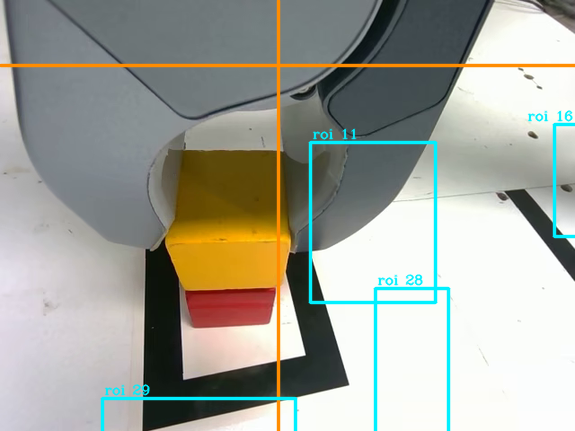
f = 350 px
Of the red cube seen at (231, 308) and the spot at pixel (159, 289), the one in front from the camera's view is the red cube seen at (231, 308).
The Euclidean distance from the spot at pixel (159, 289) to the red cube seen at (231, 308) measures 5 cm.
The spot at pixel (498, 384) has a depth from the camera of 18 cm.
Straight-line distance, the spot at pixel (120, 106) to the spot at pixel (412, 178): 24 cm.
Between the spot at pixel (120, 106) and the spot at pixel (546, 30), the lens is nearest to the spot at pixel (120, 106).
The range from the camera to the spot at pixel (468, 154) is 30 cm.
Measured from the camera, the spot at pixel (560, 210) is 27 cm away.
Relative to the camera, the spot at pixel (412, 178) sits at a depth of 27 cm.
